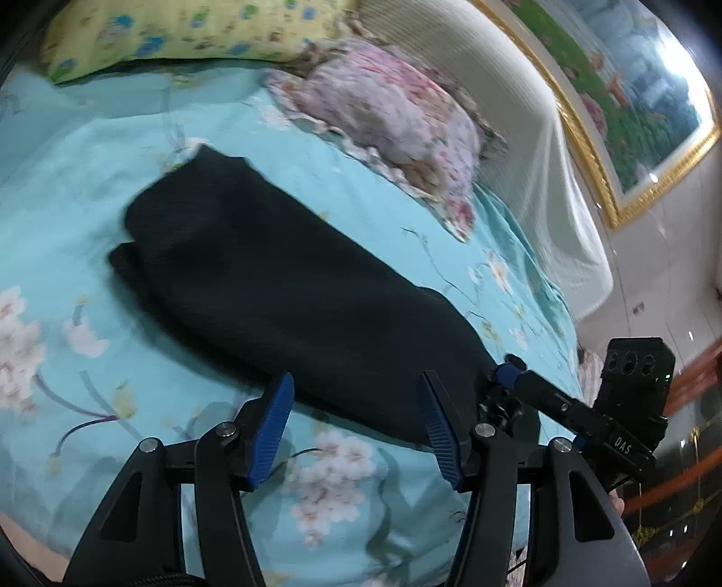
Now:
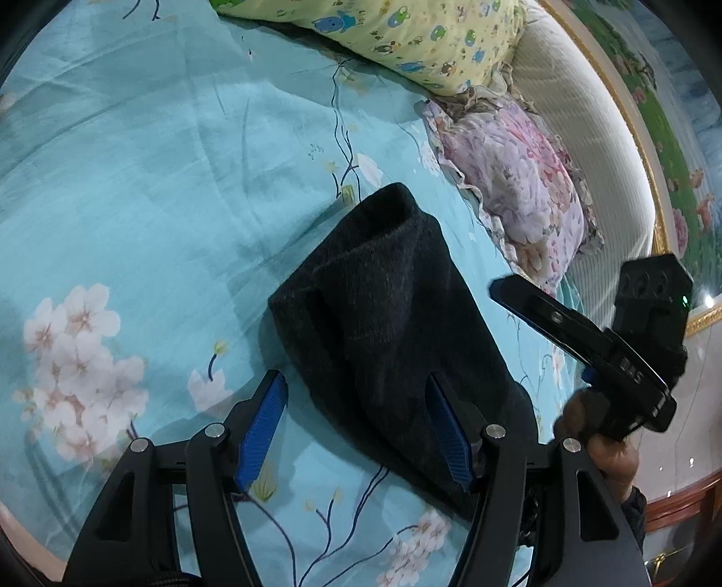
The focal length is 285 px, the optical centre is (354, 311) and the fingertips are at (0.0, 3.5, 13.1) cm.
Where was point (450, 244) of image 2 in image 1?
[300, 182]
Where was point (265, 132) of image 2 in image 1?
[100, 154]
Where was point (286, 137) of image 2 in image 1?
[118, 151]
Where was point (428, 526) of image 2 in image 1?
[335, 448]
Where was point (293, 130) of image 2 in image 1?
[125, 144]
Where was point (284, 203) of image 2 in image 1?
[121, 196]
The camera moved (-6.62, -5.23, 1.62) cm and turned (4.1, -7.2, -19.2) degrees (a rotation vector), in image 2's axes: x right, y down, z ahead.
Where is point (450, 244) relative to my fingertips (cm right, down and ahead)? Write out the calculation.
Same point in image 1: (300, 182)
Lens distortion: too large to triangulate
Depth ≈ 26.5 cm
Right of the camera ≈ 9.5 cm
Down from the camera ≈ -6.7 cm
From the fingertips = (right, down, depth) - fingertips = (9.5, -6.7, 26.5) - (0.0, 3.5, 13.1) = (9.5, -10.2, 13.4) cm
Would the fingertips close on that exact spot? no
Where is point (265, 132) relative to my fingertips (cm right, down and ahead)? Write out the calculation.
Same point in image 1: (100, 154)
Lens distortion: too large to triangulate
Depth ≈ 12.1 cm
Right of the camera ≈ -4.6 cm
Down from the camera ≈ -9.3 cm
From the fingertips = (right, down, depth) - fingertips = (-4.6, -9.3, 12.1) - (0.0, 3.5, 13.1) = (-4.6, -12.8, -1.0) cm
Would the fingertips close on that exact spot? no
